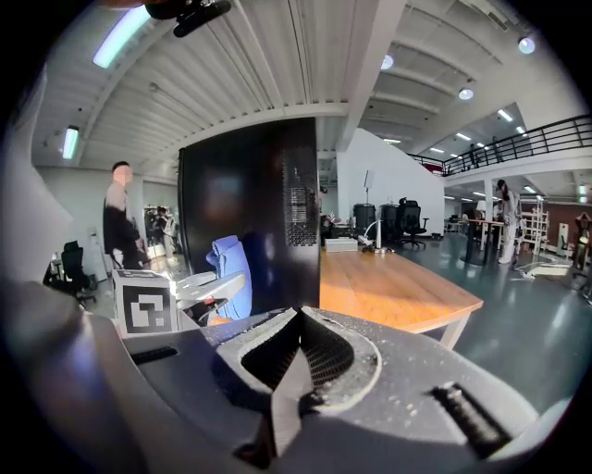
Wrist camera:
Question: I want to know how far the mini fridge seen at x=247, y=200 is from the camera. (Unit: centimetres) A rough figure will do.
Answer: 28 centimetres

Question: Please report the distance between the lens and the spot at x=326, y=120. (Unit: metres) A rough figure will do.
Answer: 2.23 metres

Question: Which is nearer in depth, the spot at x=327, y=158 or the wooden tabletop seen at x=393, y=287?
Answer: the wooden tabletop seen at x=393, y=287

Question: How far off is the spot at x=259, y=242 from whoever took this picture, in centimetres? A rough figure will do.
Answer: 29 centimetres

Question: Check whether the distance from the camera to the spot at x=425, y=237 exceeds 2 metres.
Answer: yes

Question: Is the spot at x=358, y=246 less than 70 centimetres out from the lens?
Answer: no

